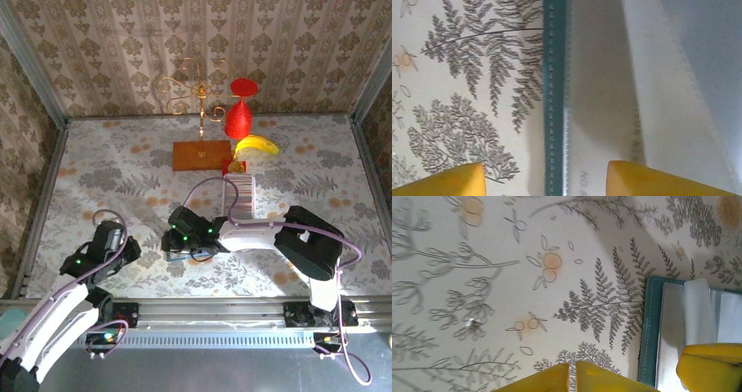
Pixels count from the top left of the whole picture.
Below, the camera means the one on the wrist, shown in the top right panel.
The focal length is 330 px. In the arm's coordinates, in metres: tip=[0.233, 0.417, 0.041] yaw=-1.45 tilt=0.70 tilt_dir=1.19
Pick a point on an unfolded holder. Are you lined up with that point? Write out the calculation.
Unfolded holder: at (555, 105)
Spot straight below the gripper: (588, 149)
Offset right in the picture ≈ -0.013 m
Offset up in the picture ≈ 0.015 m
Picture right, in the arm's axes = (cos(yaw), sin(yaw)) = (cos(-1.45), sin(-1.45)) = (0.121, -0.993)
Picture up, in the arm's axes = (-sin(yaw), cos(yaw)) = (0.993, 0.121)
Move = offset right · picture right + offset up · picture up = -0.013 · (0.121, -0.993) + 0.015 · (0.993, 0.121) = (0.013, 0.015) m
Goal = tip + move = (0.233, 0.417) + (0.013, 0.015) = (0.246, 0.432) m
Length of the move = √(0.013² + 0.015²) = 0.01985 m
Lined up (within 0.02 m)? 0.01985 < 0.02, so yes
